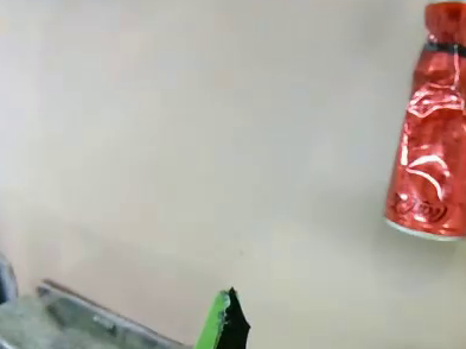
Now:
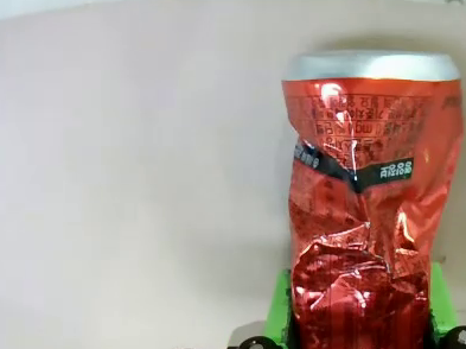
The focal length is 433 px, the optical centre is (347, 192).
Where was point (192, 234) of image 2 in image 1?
[347, 113]
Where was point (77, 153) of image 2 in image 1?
[277, 56]
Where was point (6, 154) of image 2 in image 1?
[217, 53]
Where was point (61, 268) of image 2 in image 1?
[238, 135]
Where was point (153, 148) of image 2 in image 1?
[333, 57]
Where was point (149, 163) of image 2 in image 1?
[328, 65]
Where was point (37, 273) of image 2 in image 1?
[215, 139]
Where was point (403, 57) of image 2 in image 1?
out of view
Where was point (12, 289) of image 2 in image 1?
[185, 153]
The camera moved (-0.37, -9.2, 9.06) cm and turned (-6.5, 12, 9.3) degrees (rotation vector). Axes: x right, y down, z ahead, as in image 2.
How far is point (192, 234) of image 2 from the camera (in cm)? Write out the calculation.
Match in image 1: (347, 113)
Lens distortion: too large to triangulate
Depth ≈ 16.7 cm
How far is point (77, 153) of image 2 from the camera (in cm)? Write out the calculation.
Match in image 1: (277, 56)
Lens distortion: too large to triangulate
Depth ≈ 16.0 cm
